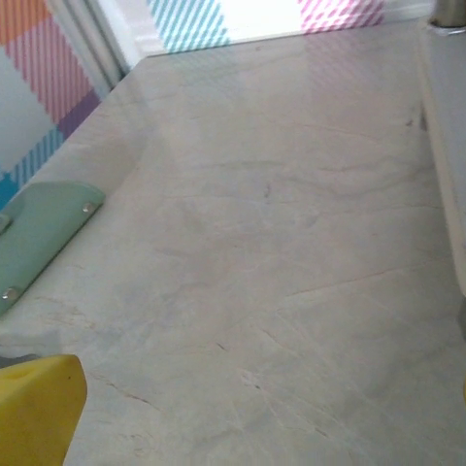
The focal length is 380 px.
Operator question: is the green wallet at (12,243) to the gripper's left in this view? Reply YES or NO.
YES
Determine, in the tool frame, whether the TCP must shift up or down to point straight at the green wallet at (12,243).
Go down.
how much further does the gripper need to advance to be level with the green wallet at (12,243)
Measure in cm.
That'd be 15.1 centimeters.
